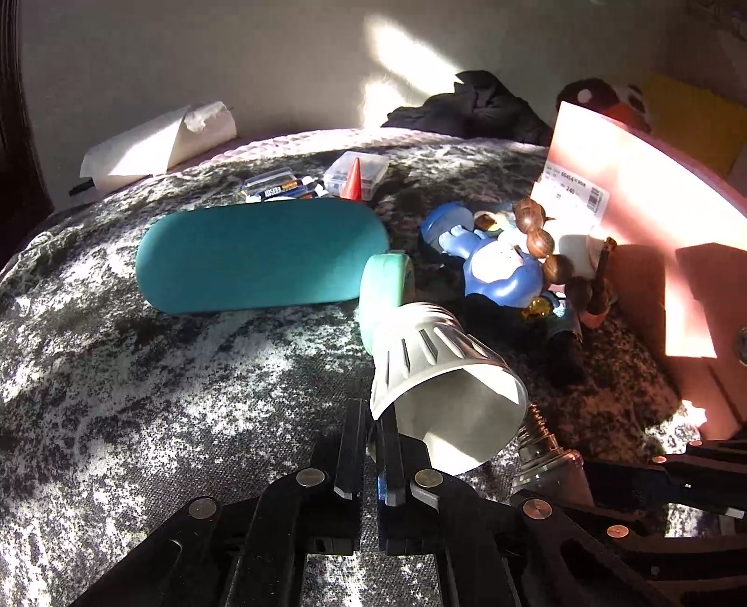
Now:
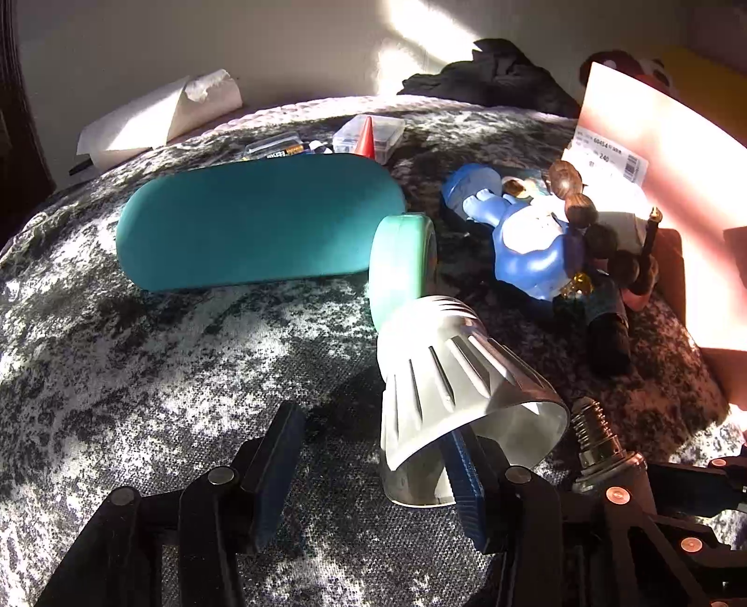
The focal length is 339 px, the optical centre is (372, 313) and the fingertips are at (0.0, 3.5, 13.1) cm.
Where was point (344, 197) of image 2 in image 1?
[337, 237]
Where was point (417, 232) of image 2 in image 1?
[398, 268]
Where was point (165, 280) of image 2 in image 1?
[182, 304]
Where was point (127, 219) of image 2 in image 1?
[148, 248]
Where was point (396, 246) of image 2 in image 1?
[381, 279]
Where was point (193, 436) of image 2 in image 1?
[213, 435]
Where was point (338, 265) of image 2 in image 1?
[332, 294]
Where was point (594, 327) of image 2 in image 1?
[552, 344]
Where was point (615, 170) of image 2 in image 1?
[579, 202]
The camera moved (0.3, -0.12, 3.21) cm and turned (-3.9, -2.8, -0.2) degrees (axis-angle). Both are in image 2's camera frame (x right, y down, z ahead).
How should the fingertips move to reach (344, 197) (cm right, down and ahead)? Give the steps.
In image 1: (337, 237)
Lens distortion: too large to triangulate
Depth by eye ≈ 15.1 cm
Right of the camera ≈ -1.3 cm
Down from the camera ≈ -5.4 cm
From the fingertips = (right, down, depth) - fingertips = (-1.3, -5.4, 15.1) - (0.0, 3.5, 13.1) = (-1.3, -8.9, 2.0) cm
Is that point where the fingertips would close? no
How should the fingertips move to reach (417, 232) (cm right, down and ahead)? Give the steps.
In image 1: (398, 268)
Lens distortion: too large to triangulate
Depth by eye ≈ 12.0 cm
Right of the camera = (x - centre x) · depth / focal length = (417 - 372) · 12.0 / 339 = 1.6 cm
Down from the camera = (y - centre y) · depth / focal length = (232 - 313) · 12.0 / 339 = -2.9 cm
From the fingertips = (right, down, depth) - fingertips = (1.6, -2.9, 12.0) - (0.0, 3.5, 13.1) = (1.6, -6.4, -1.1) cm
Is that point where the fingertips would close? no
